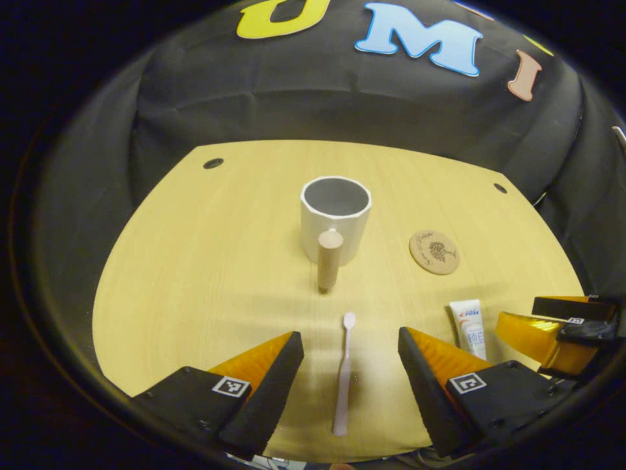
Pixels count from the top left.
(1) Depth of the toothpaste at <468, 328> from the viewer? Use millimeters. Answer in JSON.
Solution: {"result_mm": 155}
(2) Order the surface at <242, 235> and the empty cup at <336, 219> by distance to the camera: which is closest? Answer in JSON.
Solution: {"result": "empty cup at <336, 219>"}
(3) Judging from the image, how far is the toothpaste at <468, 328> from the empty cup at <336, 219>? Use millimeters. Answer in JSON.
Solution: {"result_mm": 197}
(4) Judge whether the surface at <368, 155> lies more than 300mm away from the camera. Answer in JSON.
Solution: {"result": true}
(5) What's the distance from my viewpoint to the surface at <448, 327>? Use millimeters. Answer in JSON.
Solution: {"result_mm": 192}
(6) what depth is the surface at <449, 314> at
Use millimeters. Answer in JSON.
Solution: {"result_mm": 204}
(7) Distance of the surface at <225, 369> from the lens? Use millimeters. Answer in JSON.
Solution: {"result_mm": 83}
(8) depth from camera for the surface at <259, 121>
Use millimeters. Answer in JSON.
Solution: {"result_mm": 523}
